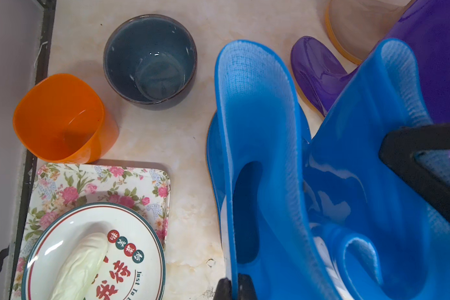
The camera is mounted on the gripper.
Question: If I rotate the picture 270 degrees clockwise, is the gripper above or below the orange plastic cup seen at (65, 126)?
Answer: above

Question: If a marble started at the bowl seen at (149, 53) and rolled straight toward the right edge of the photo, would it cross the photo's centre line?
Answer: yes

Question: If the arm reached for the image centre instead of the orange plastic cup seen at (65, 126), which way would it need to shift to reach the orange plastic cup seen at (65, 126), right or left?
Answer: left

